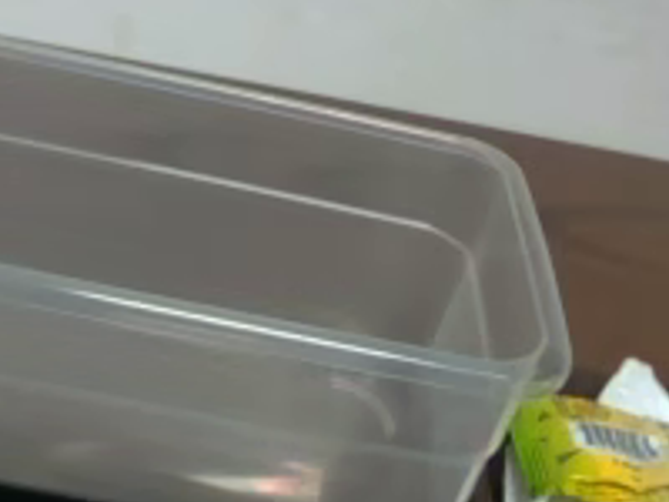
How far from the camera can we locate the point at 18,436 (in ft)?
0.901

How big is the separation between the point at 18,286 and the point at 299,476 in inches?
3.45

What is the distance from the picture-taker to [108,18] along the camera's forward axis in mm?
600

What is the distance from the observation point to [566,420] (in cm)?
36.5

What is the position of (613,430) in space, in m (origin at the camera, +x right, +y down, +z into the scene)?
(0.091, 0.059, 0.366)

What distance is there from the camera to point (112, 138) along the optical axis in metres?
0.364

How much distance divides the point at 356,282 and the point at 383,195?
3.5 centimetres

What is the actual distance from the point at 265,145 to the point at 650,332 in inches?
8.32

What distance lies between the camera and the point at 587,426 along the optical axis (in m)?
0.363

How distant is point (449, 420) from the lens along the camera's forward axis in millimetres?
265

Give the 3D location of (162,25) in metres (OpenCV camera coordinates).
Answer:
(-0.097, -0.127, 0.603)

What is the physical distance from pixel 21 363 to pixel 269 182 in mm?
132

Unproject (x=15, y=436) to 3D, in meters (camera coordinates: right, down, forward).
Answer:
(-0.082, 0.048, 0.275)

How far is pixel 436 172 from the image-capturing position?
1.193 ft

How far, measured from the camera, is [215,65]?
2.020ft

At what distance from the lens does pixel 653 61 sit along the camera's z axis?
62.3 centimetres
